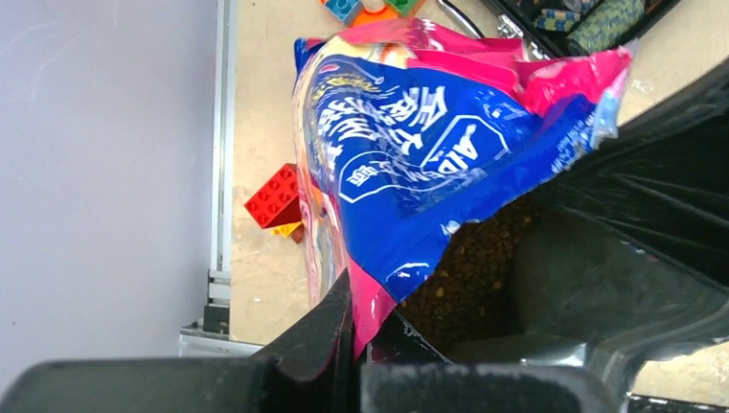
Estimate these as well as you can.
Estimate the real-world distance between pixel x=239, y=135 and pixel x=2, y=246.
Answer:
274 millimeters
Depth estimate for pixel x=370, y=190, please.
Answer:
113 millimeters
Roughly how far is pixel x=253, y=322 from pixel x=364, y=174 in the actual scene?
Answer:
497 millimeters
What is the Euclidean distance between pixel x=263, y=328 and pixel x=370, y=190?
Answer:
494 millimeters
